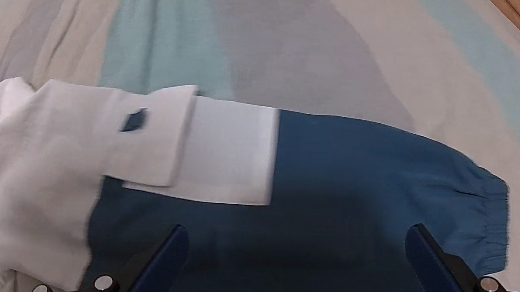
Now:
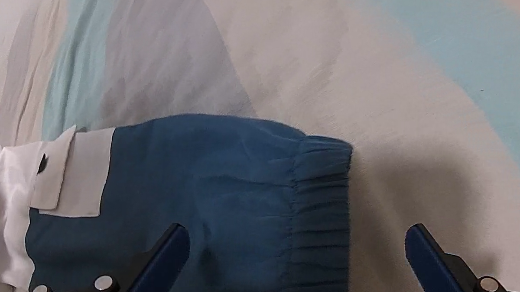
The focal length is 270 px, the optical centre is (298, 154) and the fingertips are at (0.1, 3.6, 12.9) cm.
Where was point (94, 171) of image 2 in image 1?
[247, 150]
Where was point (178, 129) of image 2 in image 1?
[375, 135]
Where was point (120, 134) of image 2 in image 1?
[291, 119]
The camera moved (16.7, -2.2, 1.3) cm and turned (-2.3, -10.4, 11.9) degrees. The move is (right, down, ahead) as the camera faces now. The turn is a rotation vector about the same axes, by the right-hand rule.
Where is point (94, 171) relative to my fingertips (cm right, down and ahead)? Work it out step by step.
Match in image 1: (247, 150)
Lens distortion: too large to triangulate
Depth by eye ≈ 17.2 cm
Right of the camera ≈ -16.7 cm
Down from the camera ≈ 1.3 cm
Offset = (right, down, depth) - fingertips = (-16.7, 1.3, 17.2) - (0.1, 3.6, 12.9) = (-16.8, -2.3, 4.3) cm
Between the fingers? no
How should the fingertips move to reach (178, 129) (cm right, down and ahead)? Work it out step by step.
Match in image 1: (375, 135)
Lens distortion: small
Without the rotation = (375, 135) rotated by (2.3, 10.4, -11.9) degrees = (424, 100)
Parallax in x = 424 - 178 = 246 px
Pixels from centre = 424 - 298 = 126 px
Depth = (focal length * move right - pixels from centre * move ahead) / parallax = (270 * 16.7 - 126 * 1.3) / 246 = (4509 - 163.8) / 246 = 4345.2 / 246 = 17.7 cm
Right of the camera ≈ -8.5 cm
Down from the camera ≈ -1.8 cm
Offset = (right, down, depth) - fingertips = (-8.5, -1.8, 17.7) - (0.1, 3.6, 12.9) = (-8.6, -5.4, 4.8) cm
Between the fingers? no
